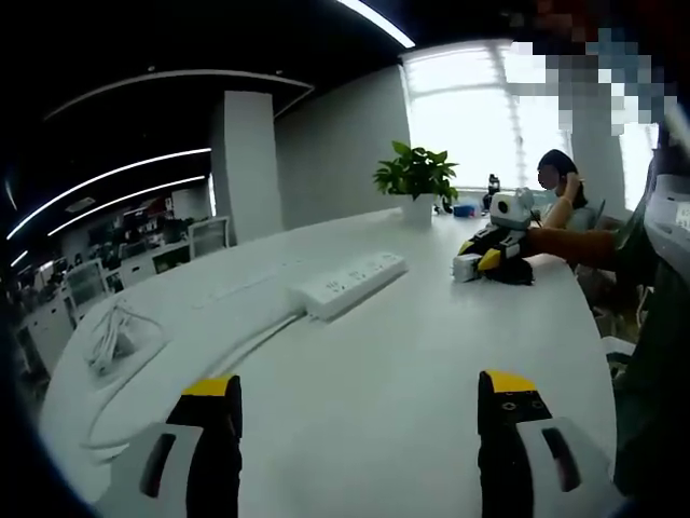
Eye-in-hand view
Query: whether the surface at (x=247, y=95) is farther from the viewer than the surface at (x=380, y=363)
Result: yes
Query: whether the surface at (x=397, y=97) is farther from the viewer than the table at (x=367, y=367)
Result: yes
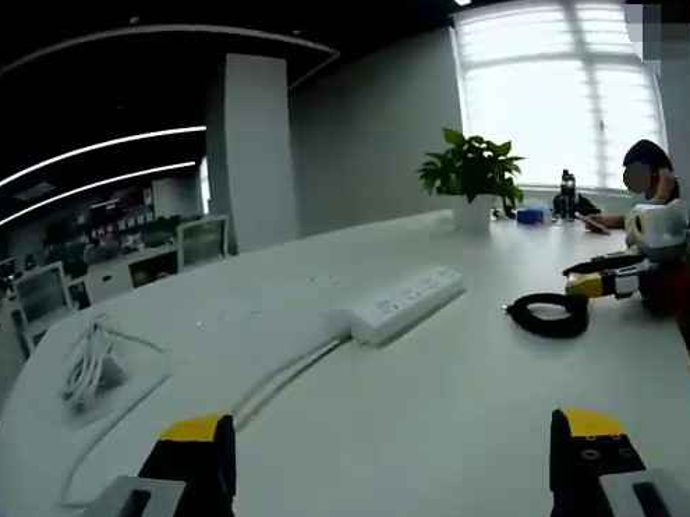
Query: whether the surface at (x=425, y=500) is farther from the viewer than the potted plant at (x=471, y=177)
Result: no
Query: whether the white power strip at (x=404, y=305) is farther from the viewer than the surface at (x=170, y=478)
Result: yes
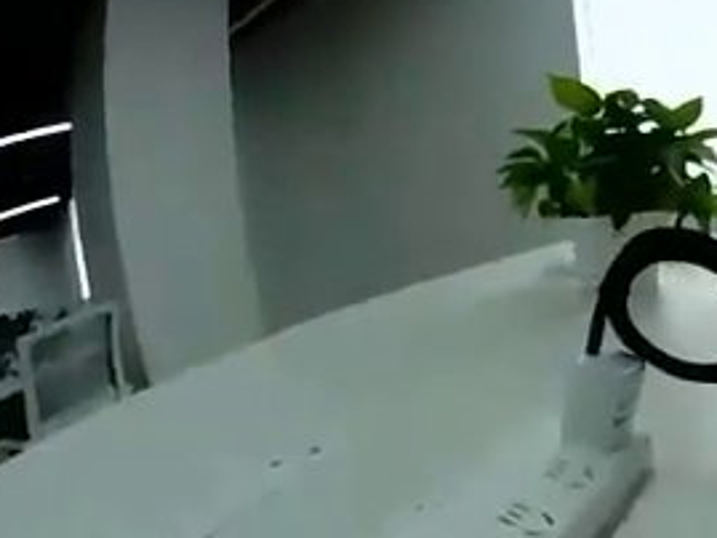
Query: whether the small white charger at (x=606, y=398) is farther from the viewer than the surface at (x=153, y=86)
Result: no
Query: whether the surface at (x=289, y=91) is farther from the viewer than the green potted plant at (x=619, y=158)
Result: yes
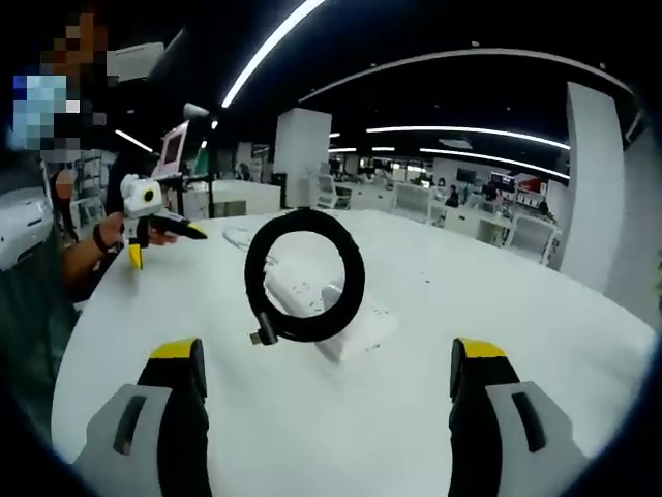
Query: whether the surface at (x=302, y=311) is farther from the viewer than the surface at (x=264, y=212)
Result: no
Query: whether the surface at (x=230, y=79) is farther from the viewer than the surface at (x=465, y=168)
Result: no
